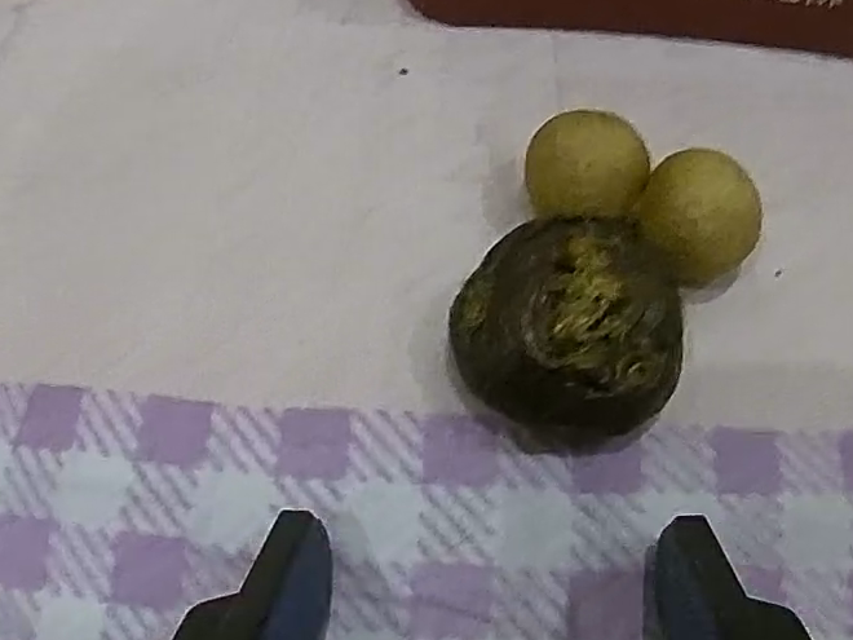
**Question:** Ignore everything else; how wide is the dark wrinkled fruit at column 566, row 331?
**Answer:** ~3.8 centimeters

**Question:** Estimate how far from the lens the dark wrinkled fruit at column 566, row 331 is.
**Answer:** ~12.0 centimeters

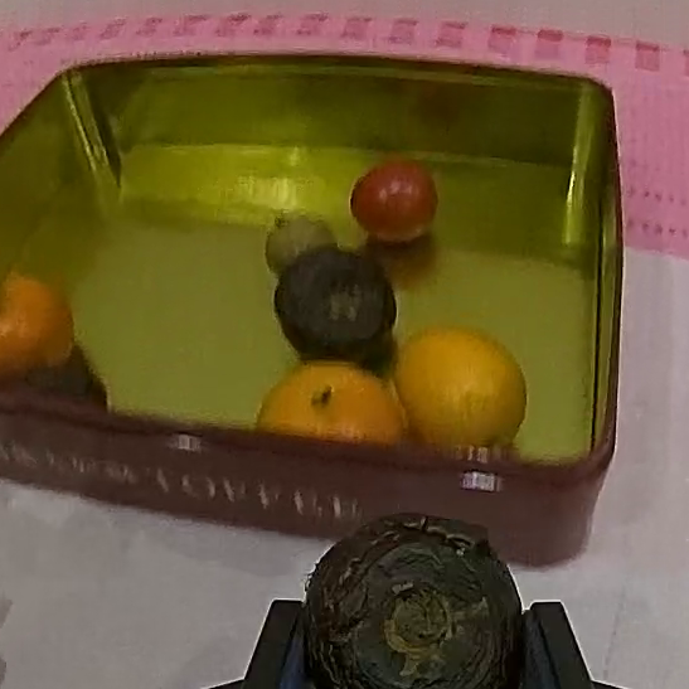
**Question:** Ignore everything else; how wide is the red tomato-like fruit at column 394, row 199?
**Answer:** ~3.1 centimeters

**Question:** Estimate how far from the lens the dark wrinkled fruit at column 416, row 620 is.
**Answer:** ~10.9 centimeters

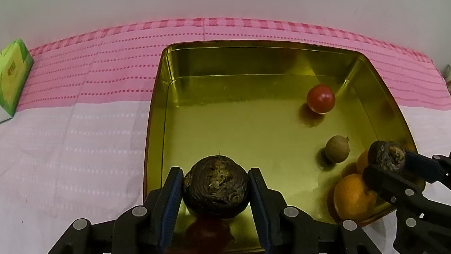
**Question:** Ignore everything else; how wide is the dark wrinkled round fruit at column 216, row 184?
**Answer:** ~3.6 centimeters

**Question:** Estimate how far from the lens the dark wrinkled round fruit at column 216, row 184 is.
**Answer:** ~10.0 centimeters

